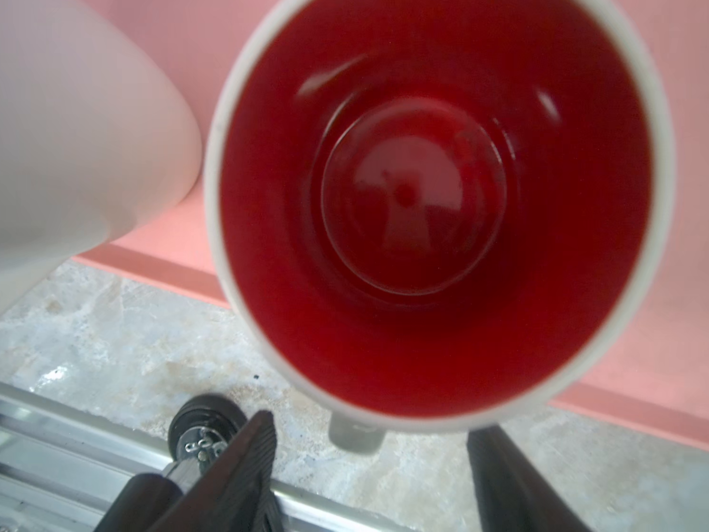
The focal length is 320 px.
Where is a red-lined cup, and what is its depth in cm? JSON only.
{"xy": [473, 230], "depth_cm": 12.9}
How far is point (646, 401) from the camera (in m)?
0.14
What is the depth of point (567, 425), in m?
0.15
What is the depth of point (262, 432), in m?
0.09
